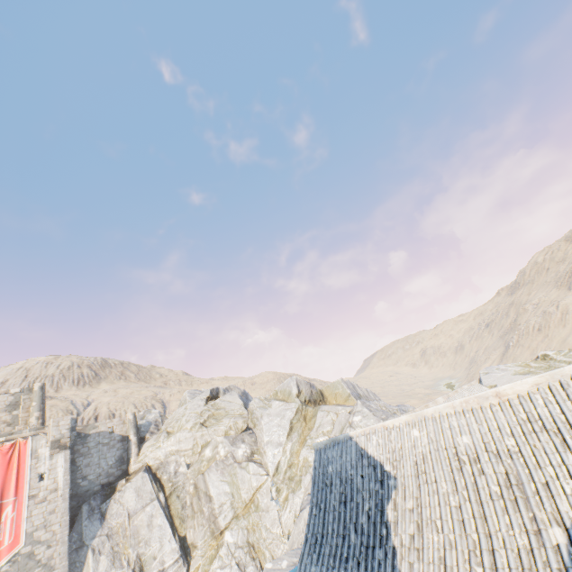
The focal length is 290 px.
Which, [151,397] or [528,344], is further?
[528,344]

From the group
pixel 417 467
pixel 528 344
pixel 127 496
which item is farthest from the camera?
pixel 528 344

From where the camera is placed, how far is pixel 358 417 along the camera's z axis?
24555 mm

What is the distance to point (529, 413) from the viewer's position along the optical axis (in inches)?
215

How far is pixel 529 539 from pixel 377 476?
3.08 meters

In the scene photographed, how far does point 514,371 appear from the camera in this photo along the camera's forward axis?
1006 inches

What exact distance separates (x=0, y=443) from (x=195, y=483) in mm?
16856

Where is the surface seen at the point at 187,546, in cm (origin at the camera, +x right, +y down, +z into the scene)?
(-876, 2333, 2562)

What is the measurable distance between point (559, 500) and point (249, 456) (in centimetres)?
2868

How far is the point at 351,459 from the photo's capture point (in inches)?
314

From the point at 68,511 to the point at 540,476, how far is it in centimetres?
3401

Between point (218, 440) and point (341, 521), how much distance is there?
1076 inches

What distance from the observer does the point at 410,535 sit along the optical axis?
580 cm

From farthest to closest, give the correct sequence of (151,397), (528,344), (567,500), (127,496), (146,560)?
1. (528,344)
2. (151,397)
3. (127,496)
4. (146,560)
5. (567,500)

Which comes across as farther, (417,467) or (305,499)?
(305,499)

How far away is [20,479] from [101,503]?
7647 mm

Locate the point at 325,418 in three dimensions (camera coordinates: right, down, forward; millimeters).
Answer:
(4014, 13563, 29201)

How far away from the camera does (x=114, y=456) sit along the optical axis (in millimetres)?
30710

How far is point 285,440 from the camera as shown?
2819 cm

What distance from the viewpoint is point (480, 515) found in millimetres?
5138

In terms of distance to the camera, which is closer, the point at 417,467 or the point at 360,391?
the point at 417,467

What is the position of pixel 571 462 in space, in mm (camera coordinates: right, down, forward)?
(4616, 2876, 4660)

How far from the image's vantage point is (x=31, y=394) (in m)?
30.9
